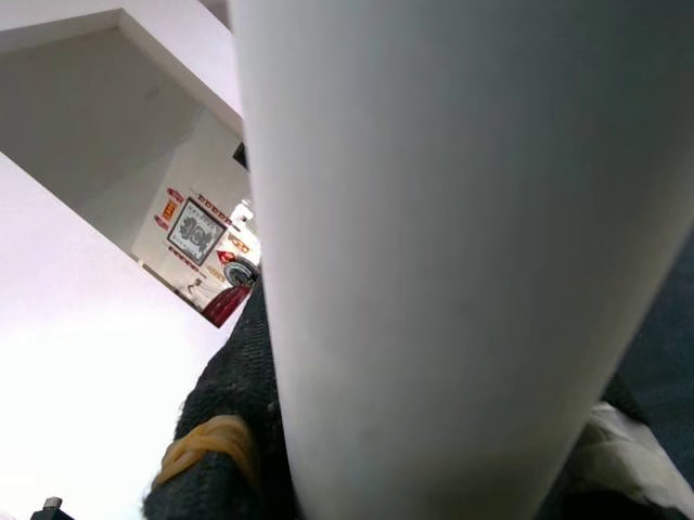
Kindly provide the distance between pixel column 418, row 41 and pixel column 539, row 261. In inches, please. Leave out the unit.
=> 1
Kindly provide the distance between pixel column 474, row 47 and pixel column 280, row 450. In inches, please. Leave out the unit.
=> 2
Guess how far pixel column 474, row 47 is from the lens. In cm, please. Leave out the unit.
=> 4
